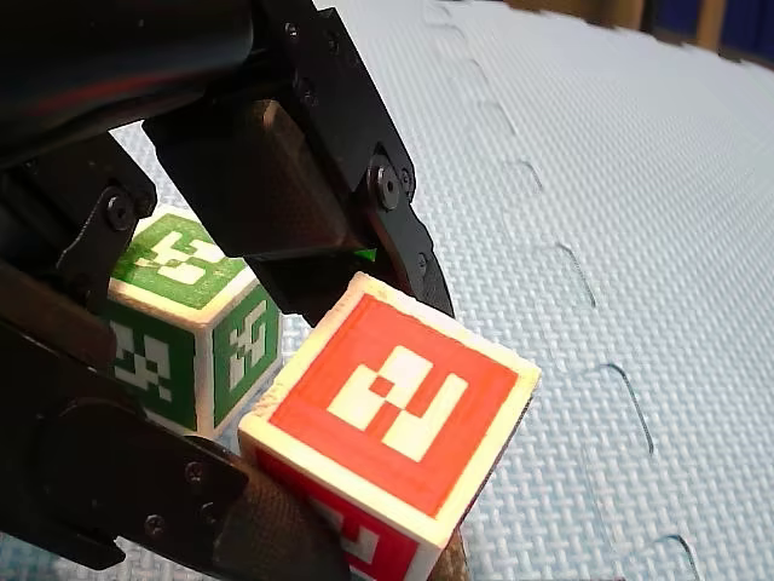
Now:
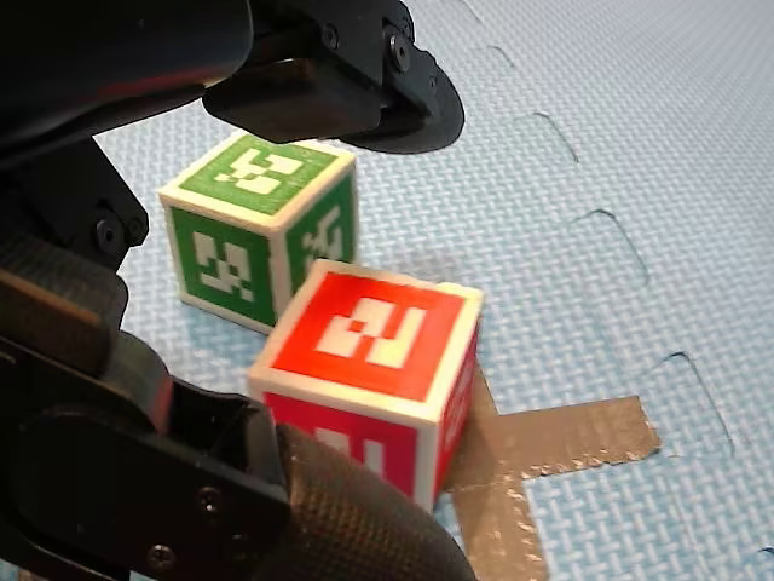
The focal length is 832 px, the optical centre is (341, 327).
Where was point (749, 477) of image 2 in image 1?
out of view
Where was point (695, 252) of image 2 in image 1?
[705, 425]
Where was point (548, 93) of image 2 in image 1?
[574, 224]
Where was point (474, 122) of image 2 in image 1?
[491, 245]
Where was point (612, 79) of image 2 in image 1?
[643, 218]
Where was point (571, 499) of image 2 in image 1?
out of view
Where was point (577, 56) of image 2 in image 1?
[610, 187]
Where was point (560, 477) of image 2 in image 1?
out of view
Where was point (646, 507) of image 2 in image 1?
out of view
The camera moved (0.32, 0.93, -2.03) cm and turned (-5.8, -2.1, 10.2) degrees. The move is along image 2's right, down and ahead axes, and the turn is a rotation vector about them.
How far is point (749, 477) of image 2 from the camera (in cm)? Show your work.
Same point in image 1: out of view, so can't triangulate
Depth by eye ≈ 15.4 cm
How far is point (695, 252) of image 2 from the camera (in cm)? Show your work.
Same point in image 1: (705, 425)
Lens distortion: too large to triangulate
Depth by eye ≈ 20.8 cm
